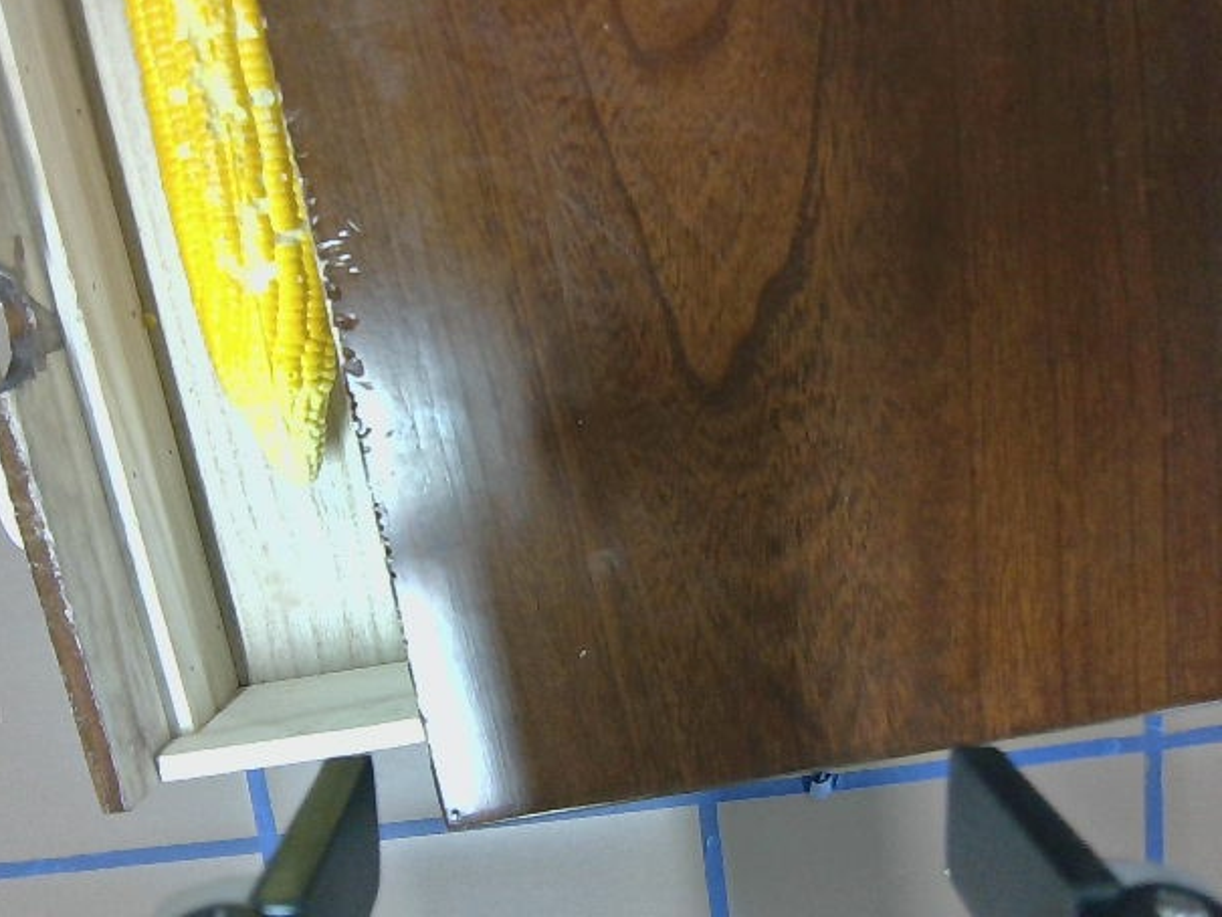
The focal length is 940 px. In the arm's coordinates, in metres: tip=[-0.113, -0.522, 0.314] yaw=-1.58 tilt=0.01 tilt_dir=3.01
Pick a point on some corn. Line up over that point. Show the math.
Corn: at (233, 184)
Going straight down, the gripper lands at: (627, 591)
Error right in the picture: about -0.117 m
Error up in the picture: about 0.120 m
Picture right, in the arm's axes = (cos(yaw), sin(yaw)) = (cos(-1.58), sin(-1.58)) = (-0.009, -1.000)
Picture up, in the arm's axes = (-sin(yaw), cos(yaw)) = (1.000, -0.009)
Move = error right * picture right + error up * picture up = -0.117 * (-0.009, -1.000) + 0.120 * (1.000, -0.009) = (0.121, 0.116) m
Goal = tip + move = (-0.113, -0.522) + (0.121, 0.116) = (0.008, -0.406) m
Distance to move = sqrt(0.121^2 + 0.116^2) = 0.168 m
Already lined up (within 0.02 m)? 0.168 >= 0.02, so no
